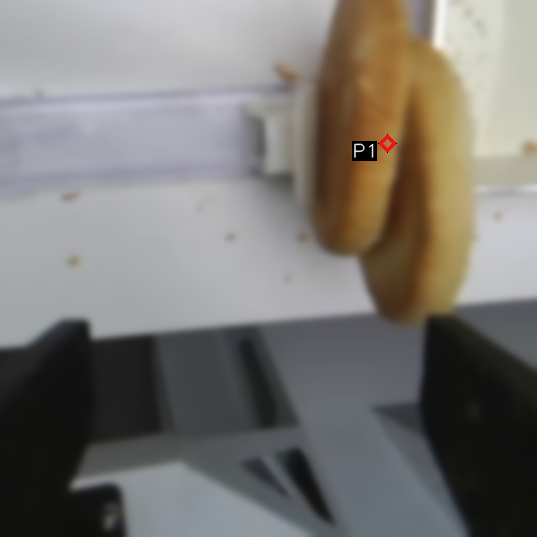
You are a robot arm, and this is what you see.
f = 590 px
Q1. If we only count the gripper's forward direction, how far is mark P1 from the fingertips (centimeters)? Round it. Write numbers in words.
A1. Five centimetres.

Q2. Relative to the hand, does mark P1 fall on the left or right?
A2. Right.

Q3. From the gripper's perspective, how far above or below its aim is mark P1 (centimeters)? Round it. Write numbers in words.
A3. Three centimetres up.

